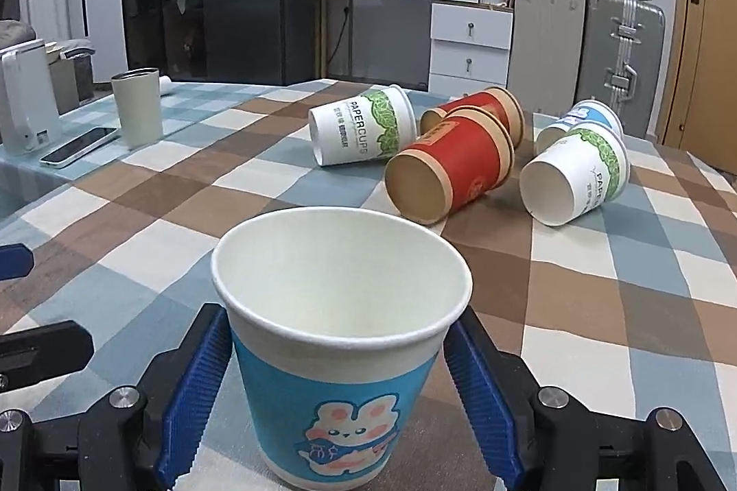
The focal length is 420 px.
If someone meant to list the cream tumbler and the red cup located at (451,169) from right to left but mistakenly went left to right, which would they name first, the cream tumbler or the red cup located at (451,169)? the cream tumbler
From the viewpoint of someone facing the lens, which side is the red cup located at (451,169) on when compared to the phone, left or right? left
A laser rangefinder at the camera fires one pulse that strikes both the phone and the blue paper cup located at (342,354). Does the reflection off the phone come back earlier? no
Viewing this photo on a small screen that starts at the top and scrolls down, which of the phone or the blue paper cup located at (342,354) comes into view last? the blue paper cup
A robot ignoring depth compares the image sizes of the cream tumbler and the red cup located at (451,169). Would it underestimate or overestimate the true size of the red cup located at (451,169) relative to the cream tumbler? overestimate
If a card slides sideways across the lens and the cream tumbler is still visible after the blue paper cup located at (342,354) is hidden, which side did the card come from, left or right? right
